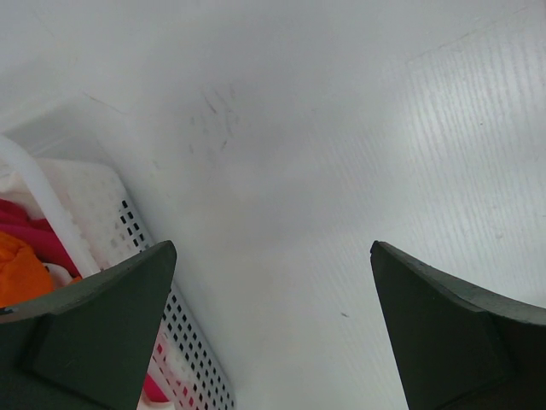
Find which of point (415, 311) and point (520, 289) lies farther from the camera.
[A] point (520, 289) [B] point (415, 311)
A

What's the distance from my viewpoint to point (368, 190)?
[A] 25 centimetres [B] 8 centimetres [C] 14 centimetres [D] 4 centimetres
A

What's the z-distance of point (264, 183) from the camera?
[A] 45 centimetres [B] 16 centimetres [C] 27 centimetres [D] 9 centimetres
C

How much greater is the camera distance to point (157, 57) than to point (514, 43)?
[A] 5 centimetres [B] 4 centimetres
A

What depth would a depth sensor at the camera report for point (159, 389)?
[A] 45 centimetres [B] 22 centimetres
B

